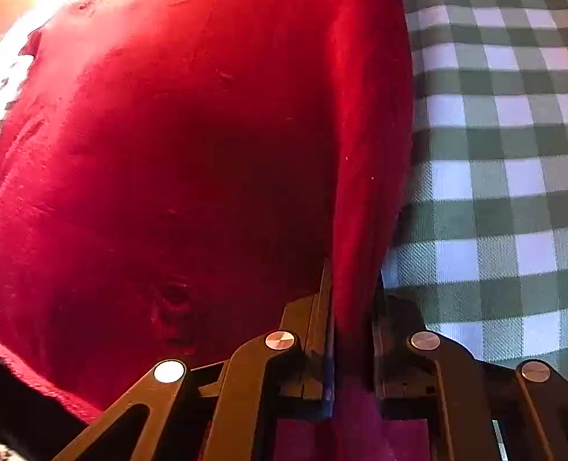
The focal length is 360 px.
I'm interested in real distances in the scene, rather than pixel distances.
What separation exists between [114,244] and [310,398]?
122 mm

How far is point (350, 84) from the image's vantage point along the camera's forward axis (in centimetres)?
12.1

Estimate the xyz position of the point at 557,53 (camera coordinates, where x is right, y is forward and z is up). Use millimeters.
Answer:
(125, 116, 81)

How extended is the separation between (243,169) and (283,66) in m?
0.051

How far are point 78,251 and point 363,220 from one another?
0.141 metres

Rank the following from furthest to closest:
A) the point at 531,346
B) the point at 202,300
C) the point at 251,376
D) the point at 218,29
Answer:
the point at 218,29
the point at 202,300
the point at 531,346
the point at 251,376

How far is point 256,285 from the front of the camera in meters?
0.132

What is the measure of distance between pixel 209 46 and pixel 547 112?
168 mm

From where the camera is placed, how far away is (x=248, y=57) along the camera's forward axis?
159mm

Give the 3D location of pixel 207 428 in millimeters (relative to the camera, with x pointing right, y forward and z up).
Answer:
(-20, 74, -46)

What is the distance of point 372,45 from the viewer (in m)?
0.121

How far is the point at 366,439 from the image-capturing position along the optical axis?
0.099 m

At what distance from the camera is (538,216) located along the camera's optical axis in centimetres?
10.2

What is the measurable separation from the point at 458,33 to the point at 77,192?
0.210m

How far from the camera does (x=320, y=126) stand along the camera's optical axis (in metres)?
0.136

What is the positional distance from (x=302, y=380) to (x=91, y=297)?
0.401 ft

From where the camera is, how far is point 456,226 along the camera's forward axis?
0.359ft

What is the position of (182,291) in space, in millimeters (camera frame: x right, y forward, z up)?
(-41, 140, -25)

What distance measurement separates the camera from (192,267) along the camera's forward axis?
14.1 centimetres

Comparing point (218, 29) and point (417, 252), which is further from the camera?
point (218, 29)

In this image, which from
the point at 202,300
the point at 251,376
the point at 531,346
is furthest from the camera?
the point at 202,300

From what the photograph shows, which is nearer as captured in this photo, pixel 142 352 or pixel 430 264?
pixel 430 264

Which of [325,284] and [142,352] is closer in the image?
[325,284]
